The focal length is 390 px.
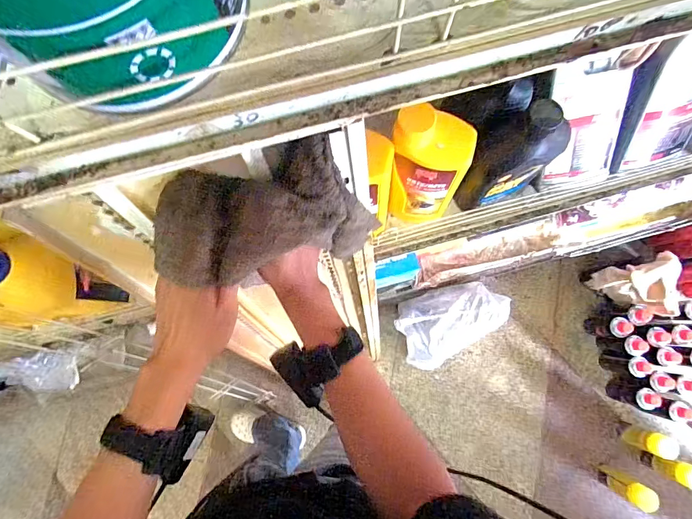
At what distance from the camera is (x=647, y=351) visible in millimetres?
1263

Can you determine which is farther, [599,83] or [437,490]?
[599,83]

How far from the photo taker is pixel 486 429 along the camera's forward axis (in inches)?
55.96

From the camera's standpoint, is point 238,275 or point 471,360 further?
point 471,360

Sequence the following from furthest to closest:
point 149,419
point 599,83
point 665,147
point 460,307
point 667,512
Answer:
1. point 667,512
2. point 460,307
3. point 665,147
4. point 599,83
5. point 149,419

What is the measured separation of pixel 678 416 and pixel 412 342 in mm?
917

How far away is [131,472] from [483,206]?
0.546m

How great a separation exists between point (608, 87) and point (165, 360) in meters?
0.635

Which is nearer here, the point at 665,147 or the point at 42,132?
the point at 42,132

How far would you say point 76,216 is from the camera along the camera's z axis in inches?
15.50

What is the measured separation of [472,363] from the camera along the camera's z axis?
1435 millimetres

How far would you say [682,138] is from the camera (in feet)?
1.905

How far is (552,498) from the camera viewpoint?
144.7cm

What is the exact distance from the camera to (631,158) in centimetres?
60.5

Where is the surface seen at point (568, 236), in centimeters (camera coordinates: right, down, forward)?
(74.3, -7.6, 129.4)

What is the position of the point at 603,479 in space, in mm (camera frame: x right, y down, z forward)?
(909, 777, 1362)

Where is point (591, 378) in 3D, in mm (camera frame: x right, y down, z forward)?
(888, 431, 1398)

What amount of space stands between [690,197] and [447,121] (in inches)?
54.20

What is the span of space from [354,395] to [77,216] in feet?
1.091

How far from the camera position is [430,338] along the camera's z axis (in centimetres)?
117.9

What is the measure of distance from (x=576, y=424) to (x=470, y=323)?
646 mm

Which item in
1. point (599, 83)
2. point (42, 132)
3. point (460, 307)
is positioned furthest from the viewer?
point (460, 307)

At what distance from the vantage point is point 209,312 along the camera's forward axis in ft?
1.202
